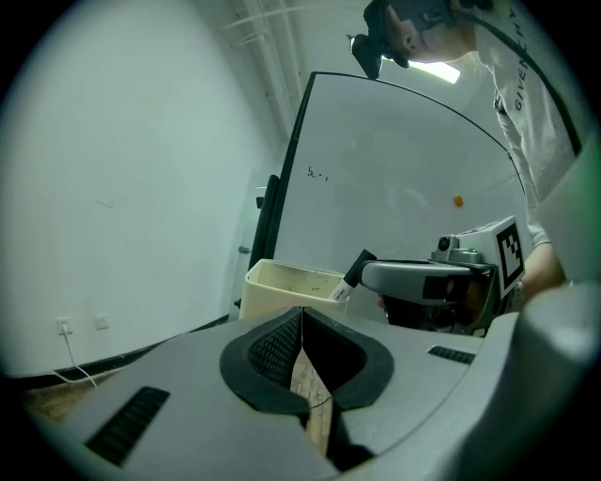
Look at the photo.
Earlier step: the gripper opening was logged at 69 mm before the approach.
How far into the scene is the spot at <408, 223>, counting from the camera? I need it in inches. 10 in
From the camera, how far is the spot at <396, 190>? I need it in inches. 10 in
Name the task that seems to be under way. Putting an item in a bin
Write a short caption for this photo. Handheld grippers working near a whiteboard
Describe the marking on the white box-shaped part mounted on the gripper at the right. It has a black-and-white square pattern like a fiducial tag.
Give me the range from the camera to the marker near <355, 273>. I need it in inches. 5 in
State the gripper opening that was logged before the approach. 69 mm
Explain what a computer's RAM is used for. RAM temporarily holds the data and programs that the computer is currently using.
